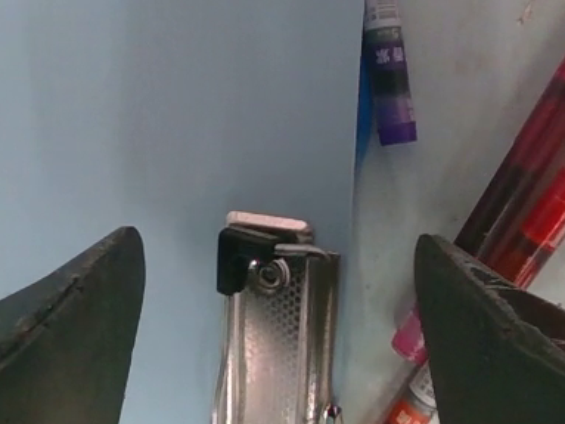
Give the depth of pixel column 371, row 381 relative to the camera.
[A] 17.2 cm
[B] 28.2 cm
A
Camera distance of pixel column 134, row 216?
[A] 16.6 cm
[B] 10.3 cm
A
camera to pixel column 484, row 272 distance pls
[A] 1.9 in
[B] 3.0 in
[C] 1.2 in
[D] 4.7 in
D
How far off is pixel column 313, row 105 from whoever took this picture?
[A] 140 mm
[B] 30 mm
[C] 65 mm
A
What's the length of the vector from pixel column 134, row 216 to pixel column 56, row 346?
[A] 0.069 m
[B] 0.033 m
A
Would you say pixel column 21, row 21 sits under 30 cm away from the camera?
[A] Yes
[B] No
A
